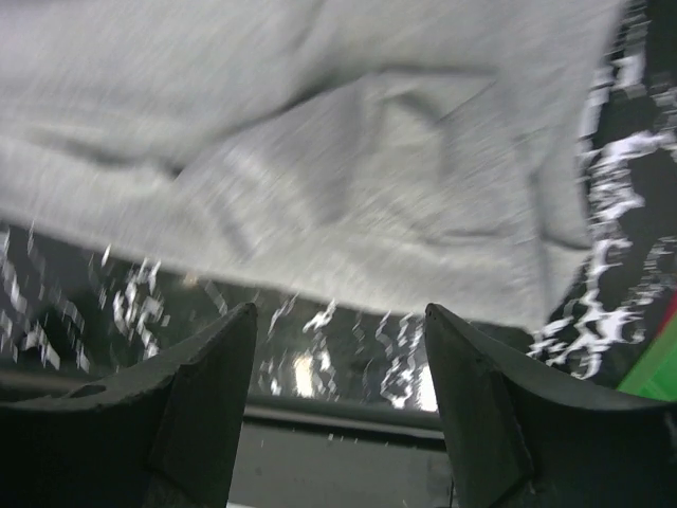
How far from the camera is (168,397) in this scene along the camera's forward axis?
2.99 inches

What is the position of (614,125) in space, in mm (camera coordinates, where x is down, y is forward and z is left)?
(-72, 222, -147)

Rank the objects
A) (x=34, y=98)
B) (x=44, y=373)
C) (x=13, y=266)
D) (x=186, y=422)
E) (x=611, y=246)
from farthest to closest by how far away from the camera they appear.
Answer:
(x=44, y=373) > (x=13, y=266) > (x=34, y=98) > (x=611, y=246) > (x=186, y=422)

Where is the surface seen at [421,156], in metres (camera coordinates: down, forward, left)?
(-0.060, 0.244, -0.046)

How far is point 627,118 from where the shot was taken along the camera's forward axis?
0.719 ft

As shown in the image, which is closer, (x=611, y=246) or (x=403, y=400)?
(x=611, y=246)

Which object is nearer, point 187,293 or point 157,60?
point 157,60

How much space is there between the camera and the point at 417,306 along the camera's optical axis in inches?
10.62

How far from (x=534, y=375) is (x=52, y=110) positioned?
336 mm

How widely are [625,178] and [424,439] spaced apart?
24.7 centimetres

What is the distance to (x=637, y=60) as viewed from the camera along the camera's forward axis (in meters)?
0.208

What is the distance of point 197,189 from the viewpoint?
27.0cm

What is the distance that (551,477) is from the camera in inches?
2.45

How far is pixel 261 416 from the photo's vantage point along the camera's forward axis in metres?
0.374

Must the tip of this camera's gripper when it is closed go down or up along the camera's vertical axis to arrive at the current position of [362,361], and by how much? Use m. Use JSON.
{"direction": "down", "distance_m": 0.061}

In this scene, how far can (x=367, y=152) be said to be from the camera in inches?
9.64

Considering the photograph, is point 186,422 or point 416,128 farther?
point 416,128

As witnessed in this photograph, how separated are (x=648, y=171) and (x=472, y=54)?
11.8 centimetres

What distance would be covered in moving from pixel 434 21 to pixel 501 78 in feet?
0.155

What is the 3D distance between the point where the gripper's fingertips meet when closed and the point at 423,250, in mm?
126

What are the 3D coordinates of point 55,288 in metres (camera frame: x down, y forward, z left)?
(0.026, 0.357, 0.250)

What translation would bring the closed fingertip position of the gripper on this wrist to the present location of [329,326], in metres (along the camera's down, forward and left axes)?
(0.032, 0.167, 0.008)

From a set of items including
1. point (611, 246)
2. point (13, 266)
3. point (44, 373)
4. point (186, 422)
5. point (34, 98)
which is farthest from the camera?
point (44, 373)

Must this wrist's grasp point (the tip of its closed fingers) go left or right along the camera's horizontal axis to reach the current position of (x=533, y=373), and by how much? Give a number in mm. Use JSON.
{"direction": "right", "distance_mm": 40}

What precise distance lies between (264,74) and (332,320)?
17.4cm

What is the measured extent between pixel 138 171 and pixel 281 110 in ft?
0.384

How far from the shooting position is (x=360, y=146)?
0.242 m
